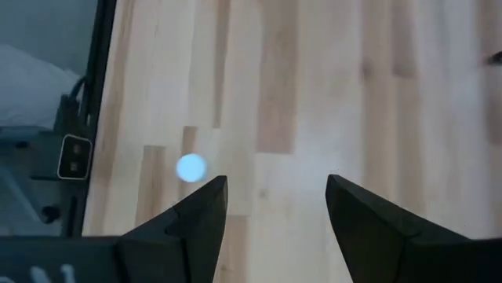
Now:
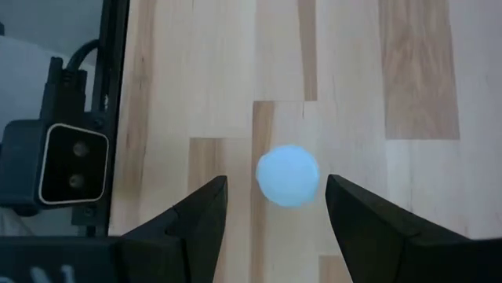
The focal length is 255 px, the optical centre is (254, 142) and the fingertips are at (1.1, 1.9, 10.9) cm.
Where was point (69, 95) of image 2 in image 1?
[71, 116]
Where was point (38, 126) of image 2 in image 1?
[58, 136]
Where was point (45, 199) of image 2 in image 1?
[60, 175]
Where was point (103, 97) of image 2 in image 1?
[87, 115]
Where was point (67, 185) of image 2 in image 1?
[69, 169]
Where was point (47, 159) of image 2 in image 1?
[62, 155]
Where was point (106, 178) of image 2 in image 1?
[88, 167]
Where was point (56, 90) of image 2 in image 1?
[64, 112]
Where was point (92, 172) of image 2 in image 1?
[82, 162]
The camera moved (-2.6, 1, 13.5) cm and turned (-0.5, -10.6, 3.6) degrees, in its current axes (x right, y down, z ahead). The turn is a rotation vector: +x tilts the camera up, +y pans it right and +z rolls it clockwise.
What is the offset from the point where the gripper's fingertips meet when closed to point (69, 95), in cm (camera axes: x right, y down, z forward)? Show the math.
Same point in image 1: (71, 116)
Lens distortion: small
Without the rotation = (71, 116) rotated by (0.5, 10.6, -3.6) degrees = (133, 126)
Parallax in x = 133 - 69 = 64 px
Pixels from centre = 133 - 254 = -121 px
Depth = (focal length * move right - pixels from centre * move ahead) / parallax = (255 * (-2.6) - (-121) * 13.5) / 64 = (-663 - (-1633.5)) / 64 = 970.5 / 64 = 15.2 cm
Right of the camera = (x - centre x) * depth / focal length = (69 - 254) * 15.2 / 255 = -11.0 cm
Down from the camera = (y - centre y) * depth / focal length = (95 - 142) * 15.2 / 255 = -2.8 cm
Offset = (right, down, depth) - fingertips = (-11.0, -2.8, 15.2) - (1.1, 1.9, 10.9) = (-12.1, -4.7, 4.3) cm
Between the fingers? no
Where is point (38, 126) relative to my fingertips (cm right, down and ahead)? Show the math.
Same point in image 1: (58, 136)
Lens distortion: small
Without the rotation = (58, 136) rotated by (0.5, 10.6, -3.6) degrees = (124, 144)
Parallax in x = 124 - 38 = 86 px
Pixels from centre = 124 - 254 = -130 px
Depth = (focal length * move right - pixels from centre * move ahead) / parallax = (255 * (-2.6) - (-130) * 13.5) / 86 = (-663 - (-1755)) / 86 = 1092 / 86 = 12.7 cm
Right of the camera ~ -10.9 cm
Down from the camera ~ -0.8 cm
Offset = (right, down, depth) - fingertips = (-10.9, -0.8, 12.7) - (1.1, 1.9, 10.9) = (-12.0, -2.7, 1.8) cm
Between the fingers? no
